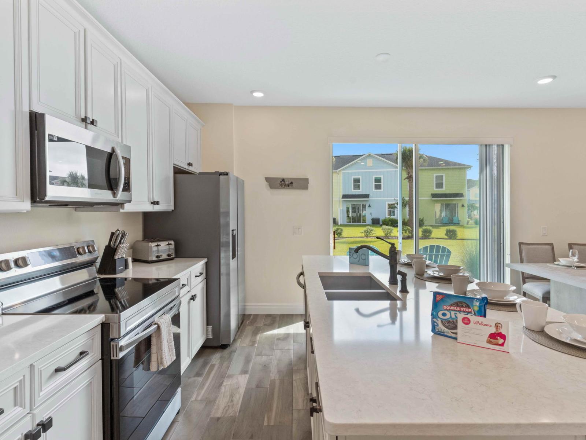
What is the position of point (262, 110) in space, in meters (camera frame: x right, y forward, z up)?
(-0.38, 3.97, 1.35)

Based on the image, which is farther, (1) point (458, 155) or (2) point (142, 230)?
(1) point (458, 155)

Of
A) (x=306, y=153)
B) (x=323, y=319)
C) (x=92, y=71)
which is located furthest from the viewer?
(x=306, y=153)

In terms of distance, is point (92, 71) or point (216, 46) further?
point (216, 46)

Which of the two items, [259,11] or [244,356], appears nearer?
[259,11]

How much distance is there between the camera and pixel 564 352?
0.93 m

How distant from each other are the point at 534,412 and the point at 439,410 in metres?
0.19

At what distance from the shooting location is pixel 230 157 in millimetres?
3875

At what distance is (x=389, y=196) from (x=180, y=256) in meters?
2.65

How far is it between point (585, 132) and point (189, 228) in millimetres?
4912

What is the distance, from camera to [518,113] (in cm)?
406

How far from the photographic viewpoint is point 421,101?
12.5 feet

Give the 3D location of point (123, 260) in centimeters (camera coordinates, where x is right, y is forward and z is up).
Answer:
(-122, 233, -30)

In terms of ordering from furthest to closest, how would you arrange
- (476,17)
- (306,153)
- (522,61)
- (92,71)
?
(306,153), (522,61), (476,17), (92,71)

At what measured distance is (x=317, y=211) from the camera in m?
4.04

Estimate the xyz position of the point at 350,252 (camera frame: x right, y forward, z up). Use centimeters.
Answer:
(45, 254, -26)

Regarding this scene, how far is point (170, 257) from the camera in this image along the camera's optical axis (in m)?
2.87

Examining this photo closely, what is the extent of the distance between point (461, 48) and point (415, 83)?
0.71 meters

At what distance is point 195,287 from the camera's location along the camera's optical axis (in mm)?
2654

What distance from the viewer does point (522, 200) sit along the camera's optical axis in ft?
13.3

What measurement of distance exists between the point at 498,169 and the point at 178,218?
3867 mm

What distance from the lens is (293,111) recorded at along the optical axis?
3994 mm

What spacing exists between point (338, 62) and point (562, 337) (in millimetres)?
2525
